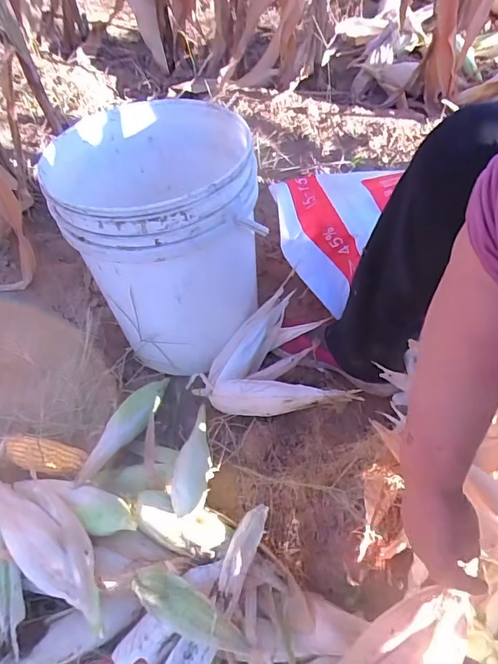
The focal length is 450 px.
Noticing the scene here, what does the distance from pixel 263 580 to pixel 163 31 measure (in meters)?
1.639

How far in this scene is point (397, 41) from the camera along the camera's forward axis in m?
1.522

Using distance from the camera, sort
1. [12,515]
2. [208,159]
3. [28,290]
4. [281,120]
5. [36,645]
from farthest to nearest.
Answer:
[281,120] → [28,290] → [208,159] → [12,515] → [36,645]

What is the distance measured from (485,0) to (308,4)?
2.155ft

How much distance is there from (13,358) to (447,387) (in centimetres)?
76.3

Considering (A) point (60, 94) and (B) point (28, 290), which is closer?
(B) point (28, 290)

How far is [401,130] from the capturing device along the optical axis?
1.195m

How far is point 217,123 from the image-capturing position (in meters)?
0.731

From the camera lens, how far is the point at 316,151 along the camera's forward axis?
122.3 cm

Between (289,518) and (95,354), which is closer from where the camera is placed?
(289,518)

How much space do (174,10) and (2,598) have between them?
1575 mm

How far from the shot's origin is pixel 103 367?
32.75 inches

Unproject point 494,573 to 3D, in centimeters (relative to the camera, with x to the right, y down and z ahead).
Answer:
(31.2, 30.6, 57.3)

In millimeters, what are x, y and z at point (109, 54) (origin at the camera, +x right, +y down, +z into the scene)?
(-490, -977, 1592)

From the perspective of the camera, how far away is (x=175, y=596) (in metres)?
0.575

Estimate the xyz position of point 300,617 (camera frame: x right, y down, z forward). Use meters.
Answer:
(0.066, 0.367, 0.582)

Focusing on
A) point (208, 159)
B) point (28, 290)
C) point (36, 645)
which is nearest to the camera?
point (36, 645)

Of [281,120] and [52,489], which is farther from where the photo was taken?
[281,120]

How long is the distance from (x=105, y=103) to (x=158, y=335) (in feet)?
3.296

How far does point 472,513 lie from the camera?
16.32 inches

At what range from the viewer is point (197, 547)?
61.1 cm

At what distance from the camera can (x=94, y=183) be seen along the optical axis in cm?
77.2

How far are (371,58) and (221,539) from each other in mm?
1555
